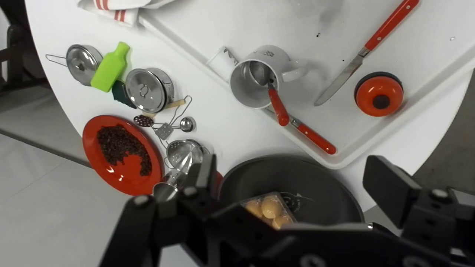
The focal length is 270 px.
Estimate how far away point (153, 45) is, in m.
0.563
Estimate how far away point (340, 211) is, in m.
0.597
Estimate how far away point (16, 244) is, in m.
0.867
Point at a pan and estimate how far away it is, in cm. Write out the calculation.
Pixel: (315, 180)
Endpoints: (227, 172), (357, 201)
Span in the image = √((357 − 227)² + (201 − 172)²) = 133 px
Actual span ≈ 26.4 cm
Distance from the camera = focal length × actual span ÷ span in the image = 270 × 26.4 ÷ 133 = 53.6 cm
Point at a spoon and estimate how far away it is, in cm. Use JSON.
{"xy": [275, 99], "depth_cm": 39.1}
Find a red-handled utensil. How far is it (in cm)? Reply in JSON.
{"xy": [315, 138], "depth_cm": 53.1}
